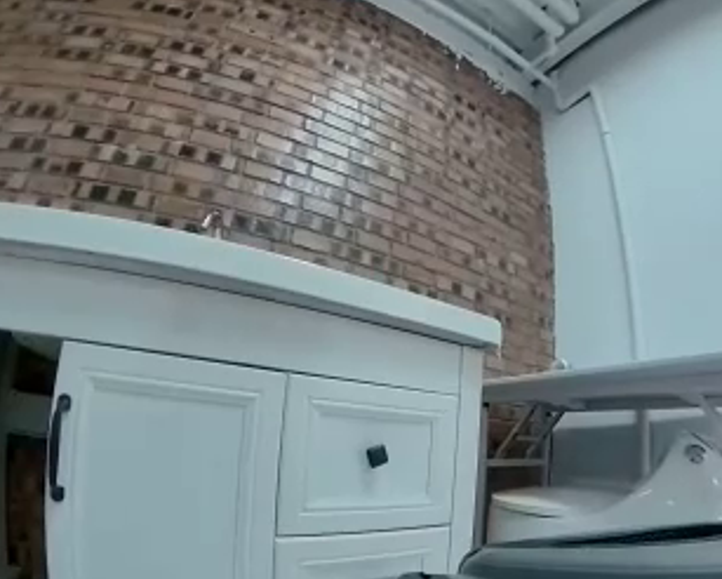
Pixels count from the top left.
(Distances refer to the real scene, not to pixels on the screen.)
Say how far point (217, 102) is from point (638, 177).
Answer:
Roughly 160.0 centimetres
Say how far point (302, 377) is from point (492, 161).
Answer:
Roughly 151.2 centimetres
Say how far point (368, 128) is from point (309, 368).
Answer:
Roughly 111.2 centimetres
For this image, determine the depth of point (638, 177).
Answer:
Roughly 129.6 centimetres
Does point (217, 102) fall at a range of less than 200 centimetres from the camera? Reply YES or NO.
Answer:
YES
